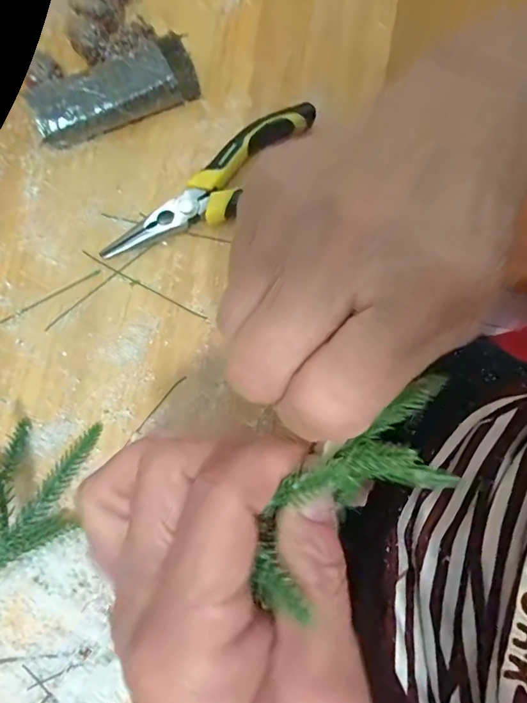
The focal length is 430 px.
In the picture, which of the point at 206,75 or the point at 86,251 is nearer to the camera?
the point at 86,251

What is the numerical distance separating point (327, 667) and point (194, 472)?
0.060 meters

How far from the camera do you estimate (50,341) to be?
0.259 metres

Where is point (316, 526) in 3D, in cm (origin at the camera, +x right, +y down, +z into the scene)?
(1.6, 5.2, 12.6)

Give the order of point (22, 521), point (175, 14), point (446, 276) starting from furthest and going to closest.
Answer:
1. point (175, 14)
2. point (22, 521)
3. point (446, 276)

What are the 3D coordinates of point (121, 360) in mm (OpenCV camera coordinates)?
(-85, 6, 256)

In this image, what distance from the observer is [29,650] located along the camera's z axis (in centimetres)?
22.4

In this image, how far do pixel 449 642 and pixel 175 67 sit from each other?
398mm

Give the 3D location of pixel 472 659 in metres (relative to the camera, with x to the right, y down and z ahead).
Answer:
(0.122, 0.180, 0.250)

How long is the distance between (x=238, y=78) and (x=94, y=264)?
0.163 meters

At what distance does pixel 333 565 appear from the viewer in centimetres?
12.1

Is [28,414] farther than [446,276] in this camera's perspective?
Yes

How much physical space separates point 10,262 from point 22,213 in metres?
0.034

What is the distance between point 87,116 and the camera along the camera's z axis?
270mm

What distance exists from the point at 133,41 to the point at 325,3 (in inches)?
5.54

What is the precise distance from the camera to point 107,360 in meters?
0.256

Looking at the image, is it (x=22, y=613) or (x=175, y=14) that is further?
(x=175, y=14)

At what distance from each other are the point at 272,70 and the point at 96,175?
0.466ft

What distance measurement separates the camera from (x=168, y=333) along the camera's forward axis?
0.856 feet

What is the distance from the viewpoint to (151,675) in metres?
0.095

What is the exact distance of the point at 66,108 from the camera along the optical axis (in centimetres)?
26.6

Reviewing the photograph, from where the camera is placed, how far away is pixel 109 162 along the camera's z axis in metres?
0.281

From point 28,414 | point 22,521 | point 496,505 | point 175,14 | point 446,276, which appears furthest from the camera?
point 175,14
